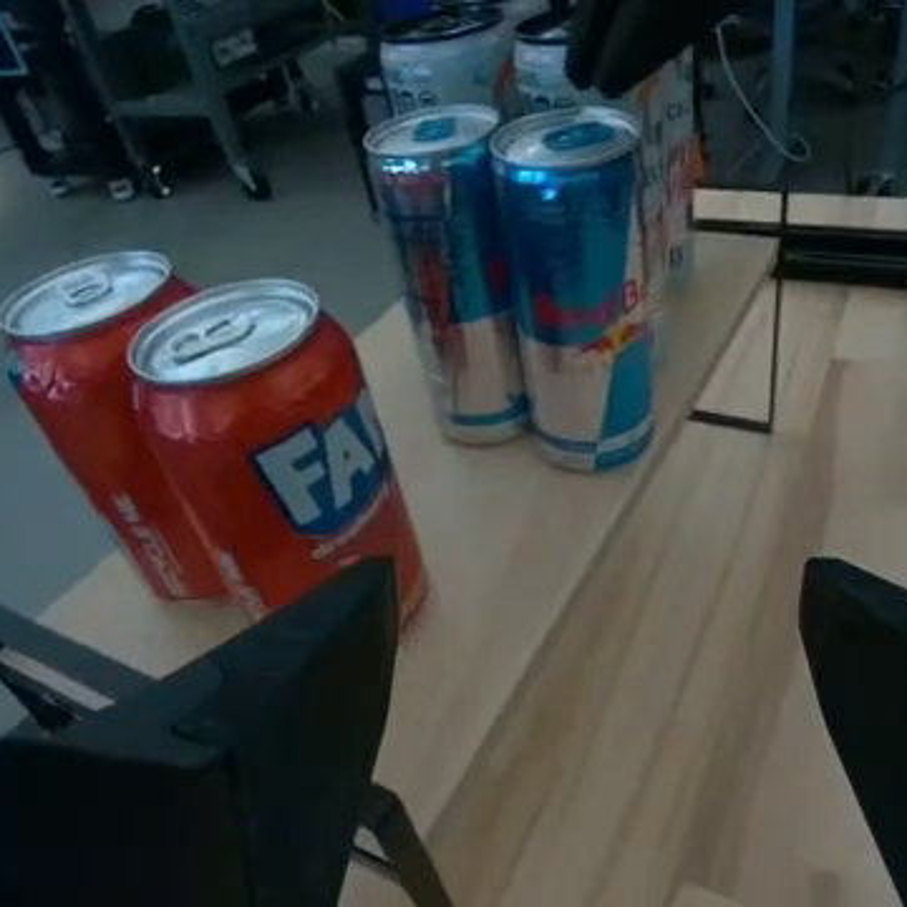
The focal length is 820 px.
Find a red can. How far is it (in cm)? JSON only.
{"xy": [74, 316], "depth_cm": 24.5}
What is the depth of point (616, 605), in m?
0.477
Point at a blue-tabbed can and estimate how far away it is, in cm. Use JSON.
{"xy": [427, 147], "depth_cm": 28.8}
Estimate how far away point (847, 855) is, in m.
0.354
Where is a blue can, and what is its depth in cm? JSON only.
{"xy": [568, 165], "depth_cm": 25.8}
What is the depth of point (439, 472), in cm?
35.9
